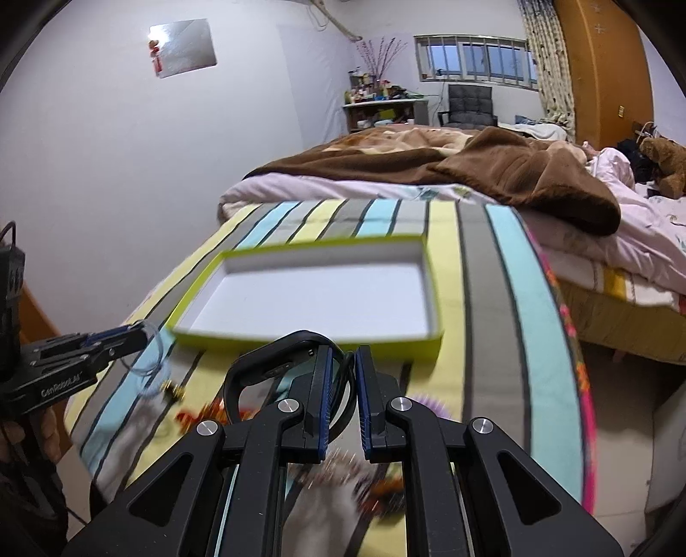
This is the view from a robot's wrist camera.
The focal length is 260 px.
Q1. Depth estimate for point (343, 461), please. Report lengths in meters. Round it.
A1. 0.15

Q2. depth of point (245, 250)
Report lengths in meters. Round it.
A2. 0.34

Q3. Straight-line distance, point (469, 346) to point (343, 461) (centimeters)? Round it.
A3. 14

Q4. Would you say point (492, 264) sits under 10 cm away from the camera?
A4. nope

